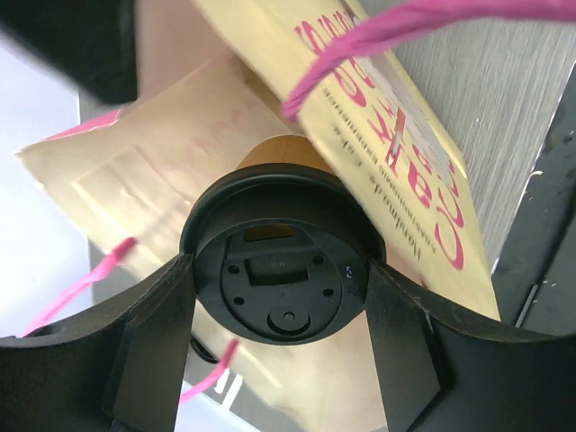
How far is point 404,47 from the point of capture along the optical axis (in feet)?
1.143

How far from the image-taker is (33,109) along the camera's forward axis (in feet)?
1.905

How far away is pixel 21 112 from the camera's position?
567 mm

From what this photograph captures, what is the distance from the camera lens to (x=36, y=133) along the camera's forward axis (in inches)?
23.43

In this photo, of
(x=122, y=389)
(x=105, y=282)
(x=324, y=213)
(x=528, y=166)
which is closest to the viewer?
(x=122, y=389)

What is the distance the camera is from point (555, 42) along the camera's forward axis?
29.1cm

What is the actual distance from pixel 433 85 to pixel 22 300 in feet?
2.509

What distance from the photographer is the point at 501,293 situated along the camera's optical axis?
0.362 m

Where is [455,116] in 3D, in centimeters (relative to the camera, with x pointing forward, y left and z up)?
(34.1, -16.2, 9.9)

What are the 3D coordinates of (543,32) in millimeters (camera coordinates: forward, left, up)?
(294, -213, 155)

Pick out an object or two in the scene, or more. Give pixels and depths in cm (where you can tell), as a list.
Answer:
- pink handle [387, 36]
- coffee cup [274, 288]: 14.6 cm

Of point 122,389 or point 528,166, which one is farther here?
point 528,166

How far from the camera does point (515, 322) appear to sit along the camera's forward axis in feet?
1.188

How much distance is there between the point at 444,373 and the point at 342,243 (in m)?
0.065

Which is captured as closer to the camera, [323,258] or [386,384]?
[386,384]

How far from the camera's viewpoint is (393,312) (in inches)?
3.94

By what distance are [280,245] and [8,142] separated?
2.079 ft

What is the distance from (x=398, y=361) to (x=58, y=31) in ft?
0.396
